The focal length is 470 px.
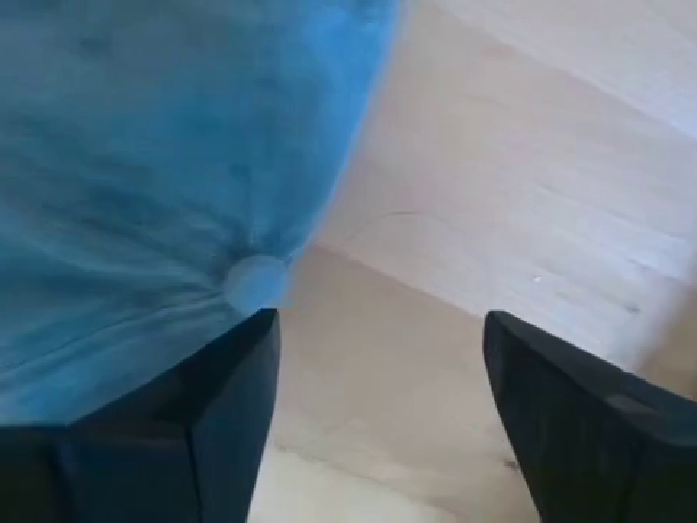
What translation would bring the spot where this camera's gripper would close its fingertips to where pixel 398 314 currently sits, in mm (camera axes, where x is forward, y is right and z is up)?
(84, 11, -3)

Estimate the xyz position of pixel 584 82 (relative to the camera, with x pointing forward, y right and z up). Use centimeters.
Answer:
(16.6, 8.3, 6.3)

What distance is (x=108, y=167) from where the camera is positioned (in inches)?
6.36

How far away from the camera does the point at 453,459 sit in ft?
0.698

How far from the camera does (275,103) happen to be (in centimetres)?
15.9

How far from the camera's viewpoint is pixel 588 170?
0.175m

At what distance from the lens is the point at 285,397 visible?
206 mm

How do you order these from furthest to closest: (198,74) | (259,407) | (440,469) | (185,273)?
(440,469) > (185,273) > (198,74) > (259,407)

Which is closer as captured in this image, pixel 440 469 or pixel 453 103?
pixel 453 103

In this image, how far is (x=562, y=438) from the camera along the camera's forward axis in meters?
0.075

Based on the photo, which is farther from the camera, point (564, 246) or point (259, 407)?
point (564, 246)

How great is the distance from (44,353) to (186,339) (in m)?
0.057

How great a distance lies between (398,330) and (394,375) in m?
0.021

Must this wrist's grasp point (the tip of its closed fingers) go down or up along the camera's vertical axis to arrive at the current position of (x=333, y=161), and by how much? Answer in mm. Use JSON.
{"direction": "up", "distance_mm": 55}

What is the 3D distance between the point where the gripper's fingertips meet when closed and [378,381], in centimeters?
9.8

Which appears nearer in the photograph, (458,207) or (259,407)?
(259,407)

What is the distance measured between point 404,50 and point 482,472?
182 millimetres

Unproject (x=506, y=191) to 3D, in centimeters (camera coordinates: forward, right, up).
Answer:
(17.8, 5.9, 2.6)

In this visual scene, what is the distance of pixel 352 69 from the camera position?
16.1 cm

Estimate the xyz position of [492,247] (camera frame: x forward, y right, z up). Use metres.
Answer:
(0.184, 0.056, 0.005)

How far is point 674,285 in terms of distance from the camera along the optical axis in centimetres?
18.7

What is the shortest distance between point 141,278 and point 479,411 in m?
0.149

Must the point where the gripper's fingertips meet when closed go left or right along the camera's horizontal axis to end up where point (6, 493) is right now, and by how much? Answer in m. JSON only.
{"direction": "left", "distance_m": 0.037}

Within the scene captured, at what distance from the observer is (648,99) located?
167 mm

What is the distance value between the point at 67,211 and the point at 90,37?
58 millimetres

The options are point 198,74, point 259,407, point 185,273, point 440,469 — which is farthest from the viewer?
point 440,469

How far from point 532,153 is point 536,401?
0.116 meters
